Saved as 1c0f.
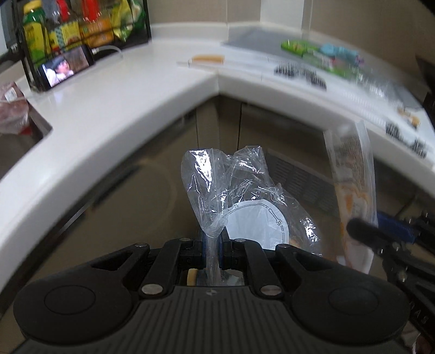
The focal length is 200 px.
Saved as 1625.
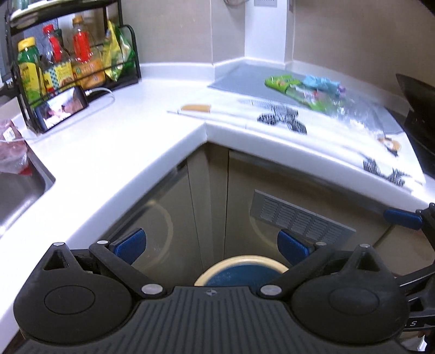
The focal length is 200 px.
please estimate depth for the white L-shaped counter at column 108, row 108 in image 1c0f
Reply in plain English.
As far as I can tell, the white L-shaped counter at column 108, row 108 in image 1c0f is 8.4 in from the camera.
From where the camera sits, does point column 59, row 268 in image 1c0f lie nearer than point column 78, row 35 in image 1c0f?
Yep
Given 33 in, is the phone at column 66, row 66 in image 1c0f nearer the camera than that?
Yep
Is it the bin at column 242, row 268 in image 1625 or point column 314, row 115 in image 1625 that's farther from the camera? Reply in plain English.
Between the bin at column 242, row 268 in image 1625 and point column 314, row 115 in image 1625, the object deeper in the scene is the bin at column 242, row 268 in image 1625.
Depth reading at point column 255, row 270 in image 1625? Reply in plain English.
Point column 255, row 270 in image 1625 has a depth from the camera of 19.5 in.
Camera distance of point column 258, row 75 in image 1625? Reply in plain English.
The distance between the lens and point column 258, row 75 in image 1625 is 20.9 in.
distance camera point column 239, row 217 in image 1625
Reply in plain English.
The distance between the lens and point column 239, row 217 in image 1625 is 18.9 in.
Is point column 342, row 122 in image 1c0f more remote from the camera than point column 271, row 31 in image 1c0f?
Nope
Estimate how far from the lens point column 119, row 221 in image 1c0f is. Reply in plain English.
From where the picture was taken, point column 119, row 221 in image 1c0f is about 10.0 in away.
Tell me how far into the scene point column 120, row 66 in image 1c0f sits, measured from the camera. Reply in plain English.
The depth of point column 120, row 66 in image 1c0f is 14.2 in.
